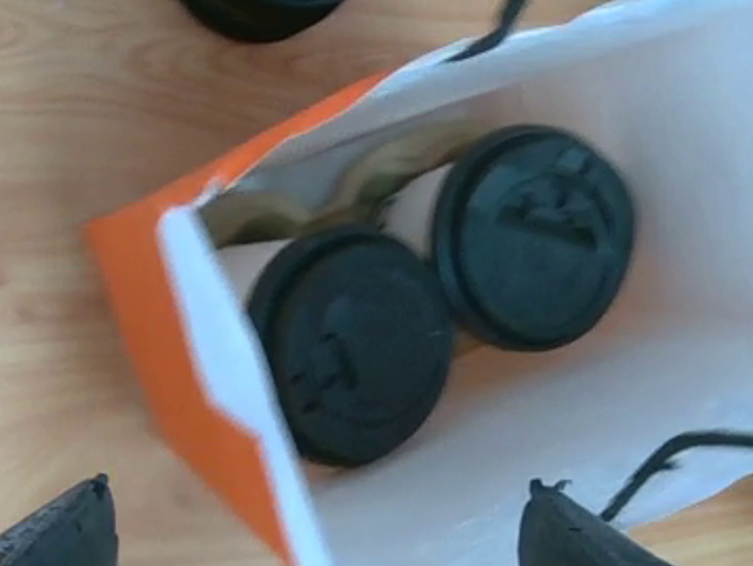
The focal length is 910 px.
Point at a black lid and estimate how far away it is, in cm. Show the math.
Location: (350, 314)
Opposite edges: (320, 231), (394, 448)
Size in the image = sqrt((394 - 320)**2 + (448 - 231)**2) = 229 px
Physical size ~ 8.3 cm
Depth = focal length * physical size / size in the image = 910 * 8.3 / 229 = 33.0 cm
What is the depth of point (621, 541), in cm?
11.7
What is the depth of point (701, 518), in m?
0.567
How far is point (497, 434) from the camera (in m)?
0.327
